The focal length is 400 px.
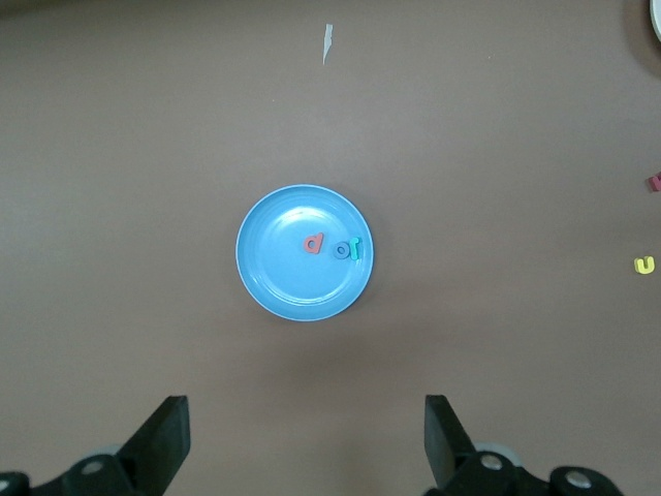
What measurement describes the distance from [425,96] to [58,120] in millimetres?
531

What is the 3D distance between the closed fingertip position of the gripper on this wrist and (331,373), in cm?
46.6

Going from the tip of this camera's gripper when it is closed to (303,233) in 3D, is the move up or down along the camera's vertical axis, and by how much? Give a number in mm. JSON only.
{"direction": "up", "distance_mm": 91}

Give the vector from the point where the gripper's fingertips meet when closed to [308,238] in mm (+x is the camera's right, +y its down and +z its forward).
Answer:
(-27, -83, 420)

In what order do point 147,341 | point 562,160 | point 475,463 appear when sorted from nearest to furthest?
point 475,463
point 562,160
point 147,341

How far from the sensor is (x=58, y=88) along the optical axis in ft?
1.88

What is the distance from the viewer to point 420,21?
55.1 centimetres

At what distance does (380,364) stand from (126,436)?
421 mm

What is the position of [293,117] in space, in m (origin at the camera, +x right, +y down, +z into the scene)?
(-0.057, -0.193, 0.571)

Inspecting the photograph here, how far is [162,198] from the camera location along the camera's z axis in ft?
1.93

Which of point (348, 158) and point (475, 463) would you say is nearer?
point (475, 463)

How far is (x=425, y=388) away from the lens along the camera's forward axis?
613mm

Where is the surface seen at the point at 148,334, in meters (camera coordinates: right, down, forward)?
(-0.286, 0.126, 0.613)

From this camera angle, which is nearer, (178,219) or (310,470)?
(178,219)

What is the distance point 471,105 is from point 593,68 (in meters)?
0.17

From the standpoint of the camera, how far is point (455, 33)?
0.55 metres

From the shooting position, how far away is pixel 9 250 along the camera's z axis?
602 mm

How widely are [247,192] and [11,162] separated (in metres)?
0.35

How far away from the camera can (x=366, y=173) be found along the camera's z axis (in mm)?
578

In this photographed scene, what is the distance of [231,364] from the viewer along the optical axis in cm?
61.6

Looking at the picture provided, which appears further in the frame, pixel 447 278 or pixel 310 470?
pixel 310 470

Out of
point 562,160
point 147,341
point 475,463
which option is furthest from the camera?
point 147,341

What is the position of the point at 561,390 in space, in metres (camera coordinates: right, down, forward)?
(0.350, 0.211, 0.610)

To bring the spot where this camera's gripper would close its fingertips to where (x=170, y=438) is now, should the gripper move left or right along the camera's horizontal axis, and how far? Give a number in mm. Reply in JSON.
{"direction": "left", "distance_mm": 44}

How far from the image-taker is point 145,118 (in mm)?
575

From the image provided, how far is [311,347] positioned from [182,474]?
0.986ft

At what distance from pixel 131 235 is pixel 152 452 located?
54.4cm
